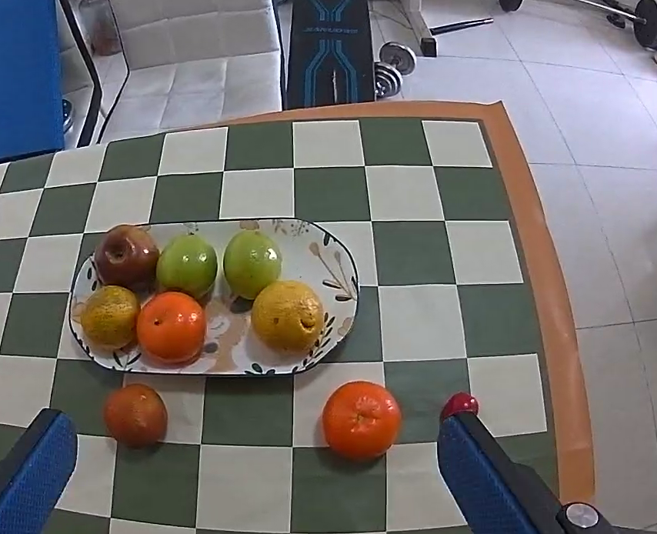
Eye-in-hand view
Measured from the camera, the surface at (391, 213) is 49cm away.
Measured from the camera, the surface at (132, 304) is 39cm away.
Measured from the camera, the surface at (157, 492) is 35cm away.
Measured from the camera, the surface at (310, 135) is 55cm away.
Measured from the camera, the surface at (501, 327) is 43cm away.
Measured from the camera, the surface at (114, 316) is 37cm away.
